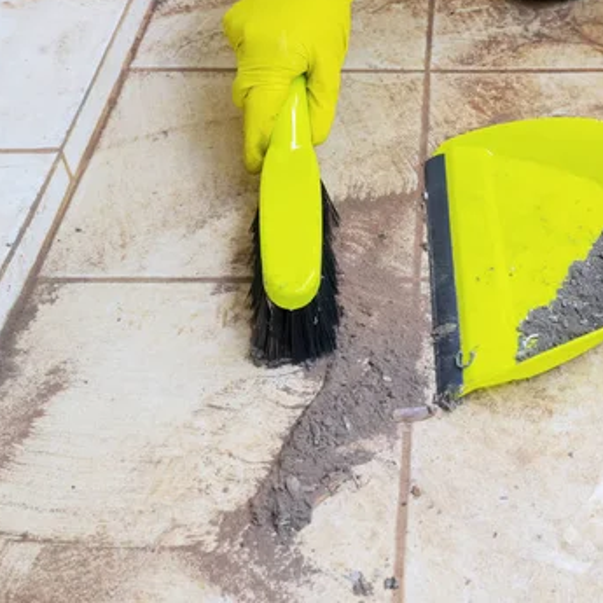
The physical length of the beige floor tile at (205,180) comes to roughly 13.4 inches.
The depth of the beige floor tile at (205,180) is 45.1 inches.
For the hand brush at (292,245), the width is 2.3 inches.
The estimated depth of the yellow dustpan at (547,229) from the camera is 42.2 inches.
